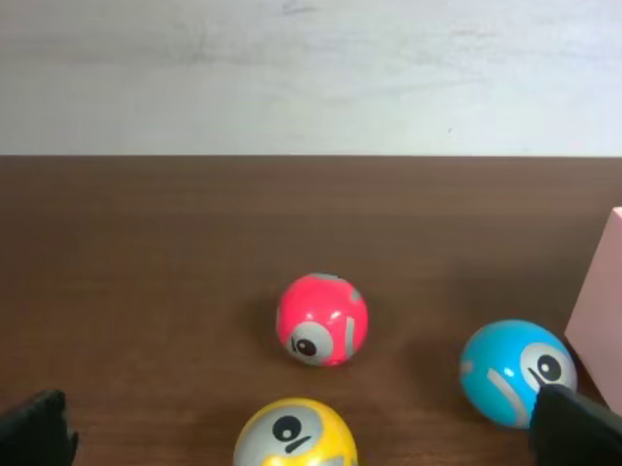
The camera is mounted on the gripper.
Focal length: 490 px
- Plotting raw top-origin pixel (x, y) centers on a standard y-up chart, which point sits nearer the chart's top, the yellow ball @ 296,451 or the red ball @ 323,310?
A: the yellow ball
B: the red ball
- A
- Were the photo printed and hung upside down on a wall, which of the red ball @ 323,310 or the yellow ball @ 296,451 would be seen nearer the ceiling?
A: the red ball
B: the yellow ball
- B
